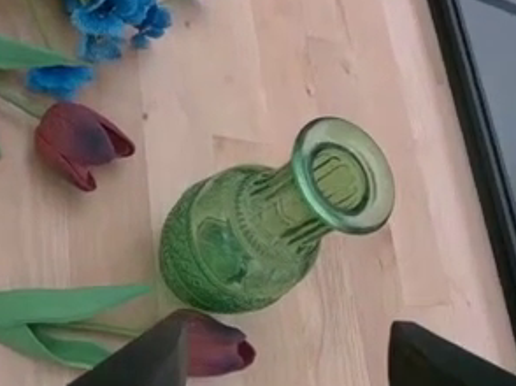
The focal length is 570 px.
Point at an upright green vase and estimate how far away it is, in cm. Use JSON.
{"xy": [269, 228], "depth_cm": 25.4}
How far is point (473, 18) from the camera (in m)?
2.234
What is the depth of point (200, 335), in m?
0.283
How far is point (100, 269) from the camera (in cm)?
30.3
